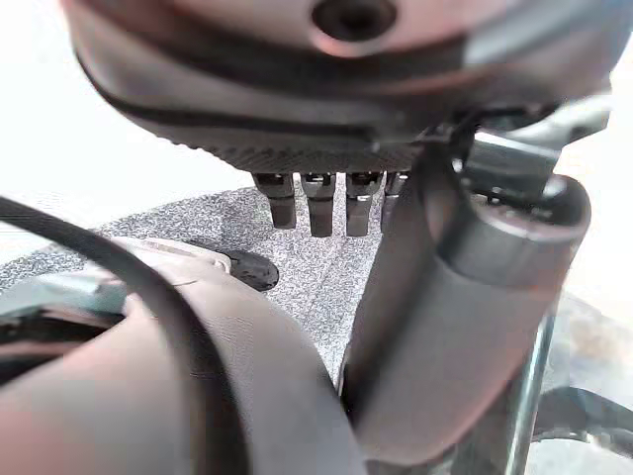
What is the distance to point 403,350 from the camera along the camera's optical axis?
7.4 cm

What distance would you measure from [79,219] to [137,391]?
617mm

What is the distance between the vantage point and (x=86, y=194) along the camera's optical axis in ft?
1.749

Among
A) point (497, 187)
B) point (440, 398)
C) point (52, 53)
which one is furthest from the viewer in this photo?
point (52, 53)

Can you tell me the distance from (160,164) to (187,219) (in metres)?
0.109

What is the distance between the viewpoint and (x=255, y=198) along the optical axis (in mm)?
610

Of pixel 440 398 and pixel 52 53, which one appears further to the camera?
pixel 52 53

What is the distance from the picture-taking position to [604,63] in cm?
4.7

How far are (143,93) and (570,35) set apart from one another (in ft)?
0.227

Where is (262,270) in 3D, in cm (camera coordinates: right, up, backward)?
(-13.5, -3.9, -58.9)

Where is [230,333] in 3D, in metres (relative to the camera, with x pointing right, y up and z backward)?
(-0.030, -0.025, -0.090)

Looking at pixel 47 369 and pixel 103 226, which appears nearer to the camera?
pixel 47 369

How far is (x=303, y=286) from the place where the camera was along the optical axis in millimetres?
646

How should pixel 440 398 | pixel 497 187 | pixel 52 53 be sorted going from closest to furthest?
1. pixel 497 187
2. pixel 440 398
3. pixel 52 53

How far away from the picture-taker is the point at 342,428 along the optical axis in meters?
0.090

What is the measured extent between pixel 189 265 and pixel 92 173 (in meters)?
0.570

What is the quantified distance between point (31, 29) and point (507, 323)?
31.79 inches

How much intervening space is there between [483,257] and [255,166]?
0.062 meters

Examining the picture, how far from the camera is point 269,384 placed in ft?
0.273

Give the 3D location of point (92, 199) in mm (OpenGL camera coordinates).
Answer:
(-426, 92, -536)

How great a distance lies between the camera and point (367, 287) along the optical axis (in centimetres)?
8.8

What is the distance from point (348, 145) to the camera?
0.208ft

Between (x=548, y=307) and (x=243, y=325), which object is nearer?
(x=548, y=307)
